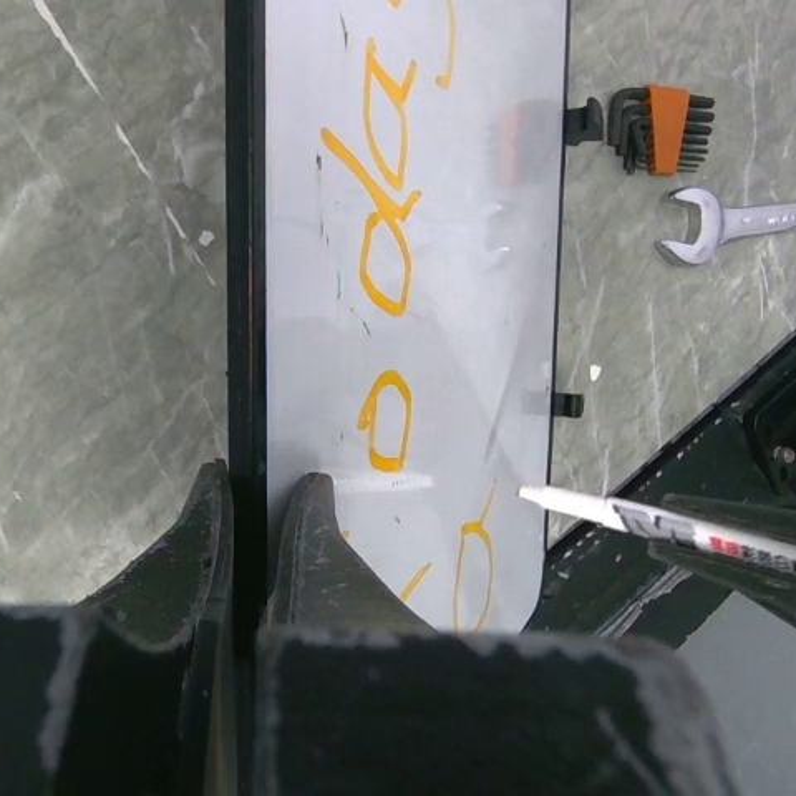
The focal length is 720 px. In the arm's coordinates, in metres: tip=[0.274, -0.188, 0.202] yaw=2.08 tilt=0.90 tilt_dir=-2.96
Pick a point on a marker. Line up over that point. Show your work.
Marker: pixel (644, 521)
Where the gripper would land: (135, 418)
Gap right in the image ≈ 0.135 m
Gap up in the image ≈ -0.024 m
Image right, in the arm's axes = (cos(yaw), sin(yaw)) = (cos(2.08), sin(2.08)) = (-0.487, 0.873)
Image up, in the arm's axes = (-sin(yaw), cos(yaw)) = (-0.873, -0.487)
Move = gap right × image right + gap up × image up = 0.135 × (-0.487, 0.873) + (-0.024) × (-0.873, -0.487) = (-0.045, 0.130) m
Target = tip + move = (0.274, -0.188) + (-0.045, 0.130) = (0.229, -0.058) m
Length of the move = √((-0.045)² + 0.130²) = 0.138 m
Lined up before moving (within 0.02 m)? 0.138 ≥ 0.02, so no
